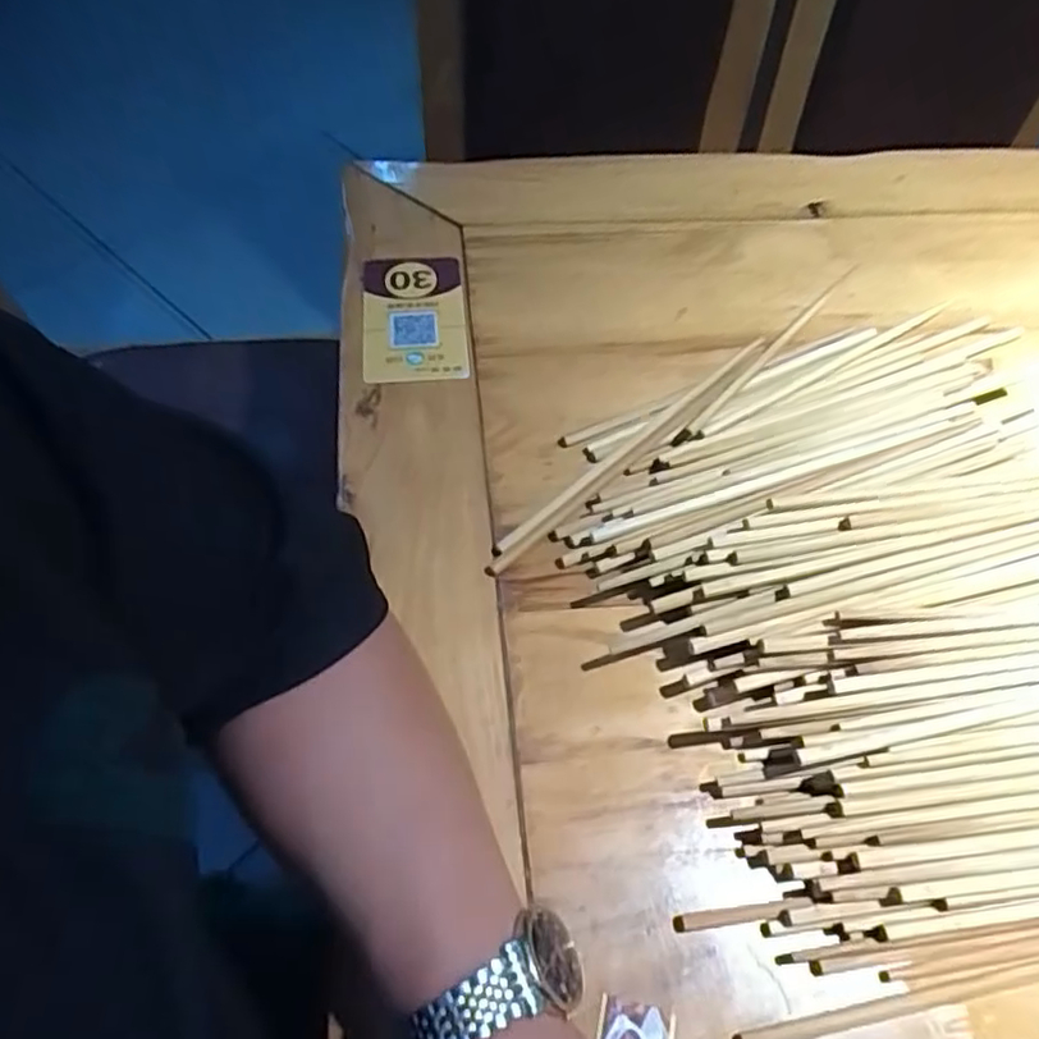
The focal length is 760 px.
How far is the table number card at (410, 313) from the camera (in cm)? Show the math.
Endpoints: (416, 258), (416, 382)
Real size ≈ 8.4 cm
Size in the image = 382 - 258 = 124 px
Depth = focal length * real size / size in the image = 760 * 8.4 / 124 = 51.5 cm
